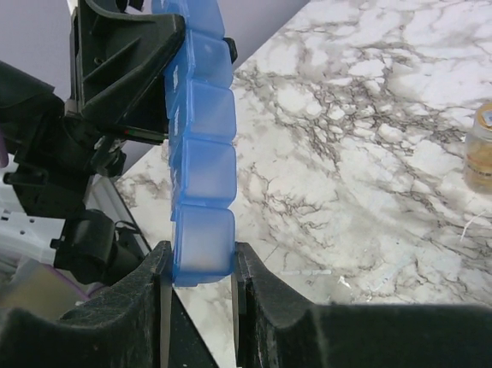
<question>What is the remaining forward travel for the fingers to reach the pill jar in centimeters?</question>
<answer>approx. 15.3 centimeters</answer>
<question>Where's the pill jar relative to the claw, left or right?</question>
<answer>right</answer>
